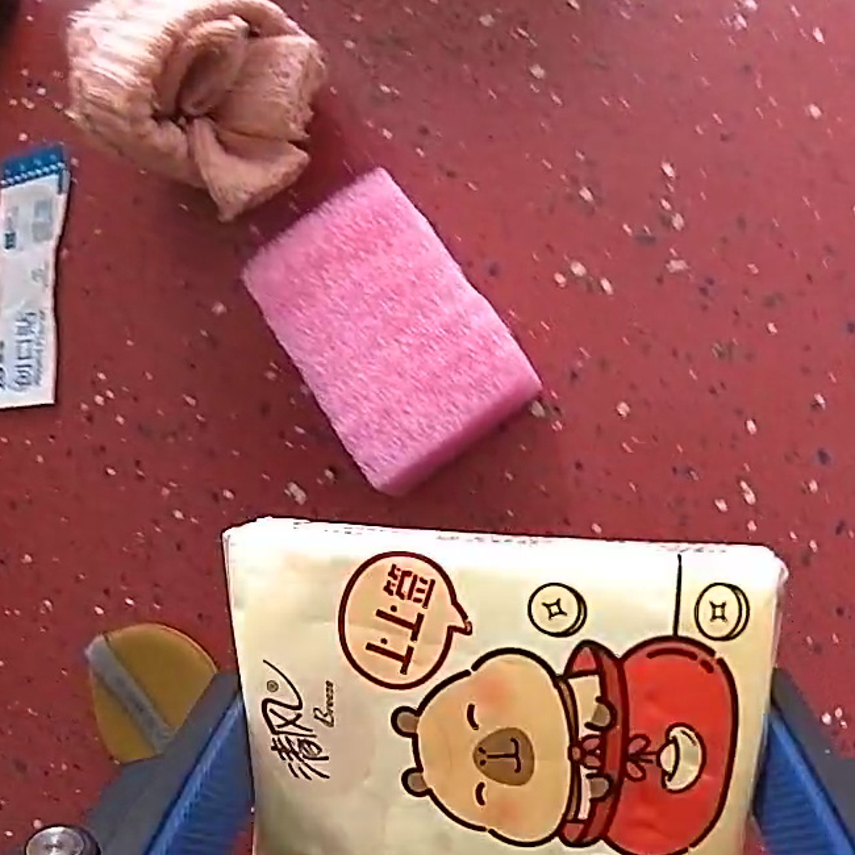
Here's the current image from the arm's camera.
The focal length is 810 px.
> If a background remover erased everything farther away than the nearer of the yellow tissue pack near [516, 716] and the pink sponge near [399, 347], would the yellow tissue pack survive?
A: yes
B: no
A
> If a robot cleared objects in order of distance from the camera, nearest first, would the pink sponge be cleared before the yellow tissue pack?
A: no
B: yes
A
